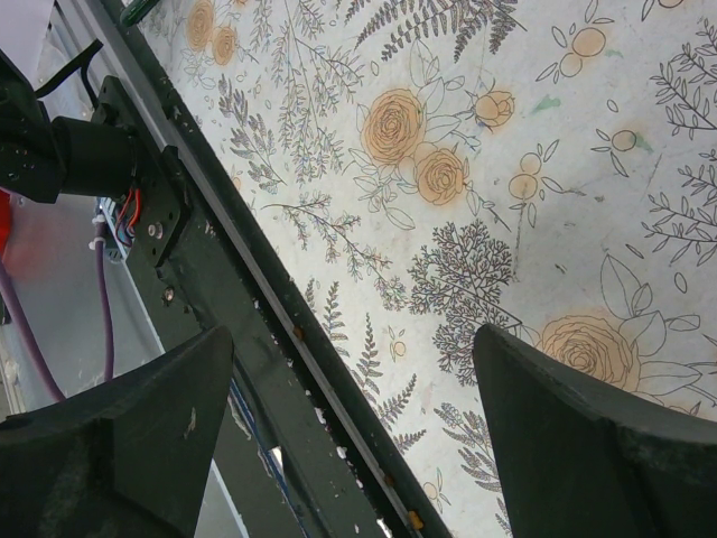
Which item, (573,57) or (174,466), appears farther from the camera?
(573,57)

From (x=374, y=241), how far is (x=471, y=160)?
0.223 ft

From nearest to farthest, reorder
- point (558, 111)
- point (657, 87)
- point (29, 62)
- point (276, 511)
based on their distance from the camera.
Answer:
point (657, 87) → point (558, 111) → point (276, 511) → point (29, 62)

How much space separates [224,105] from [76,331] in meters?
0.35

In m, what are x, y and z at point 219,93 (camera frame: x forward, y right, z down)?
(0.359, -0.104, -0.130)

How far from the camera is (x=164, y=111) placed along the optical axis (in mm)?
418

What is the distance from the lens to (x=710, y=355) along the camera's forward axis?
169 mm

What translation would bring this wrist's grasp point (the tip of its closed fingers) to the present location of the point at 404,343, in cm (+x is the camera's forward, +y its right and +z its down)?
(10.4, 2.6, 1.9)

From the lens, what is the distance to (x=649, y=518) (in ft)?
0.20

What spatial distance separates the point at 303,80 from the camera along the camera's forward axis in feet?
0.99

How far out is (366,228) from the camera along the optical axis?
0.27m

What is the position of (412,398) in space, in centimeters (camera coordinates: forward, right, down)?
(25.0, 2.8, 6.7)

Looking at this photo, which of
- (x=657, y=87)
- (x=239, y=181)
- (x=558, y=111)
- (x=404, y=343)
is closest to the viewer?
(x=657, y=87)

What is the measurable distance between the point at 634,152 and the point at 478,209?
66 millimetres

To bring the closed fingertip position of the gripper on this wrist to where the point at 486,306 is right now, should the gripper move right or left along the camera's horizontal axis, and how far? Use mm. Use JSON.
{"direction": "right", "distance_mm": 61}

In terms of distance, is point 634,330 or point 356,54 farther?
point 356,54

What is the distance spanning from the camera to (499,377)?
0.12 metres

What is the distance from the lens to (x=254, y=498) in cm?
33.1

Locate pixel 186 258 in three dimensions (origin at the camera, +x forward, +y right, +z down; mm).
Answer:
(386, -138, -8)

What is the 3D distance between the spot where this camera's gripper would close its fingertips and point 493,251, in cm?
10.0

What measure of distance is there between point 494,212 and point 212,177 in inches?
9.22

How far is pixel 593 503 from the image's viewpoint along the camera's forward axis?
2.95 inches

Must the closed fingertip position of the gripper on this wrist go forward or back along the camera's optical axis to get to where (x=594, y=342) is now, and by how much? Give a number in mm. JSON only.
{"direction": "forward", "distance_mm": 45}

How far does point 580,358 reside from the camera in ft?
0.65

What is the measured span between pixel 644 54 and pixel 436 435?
0.19m

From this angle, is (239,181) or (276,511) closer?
(276,511)

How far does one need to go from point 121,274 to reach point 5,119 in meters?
0.17
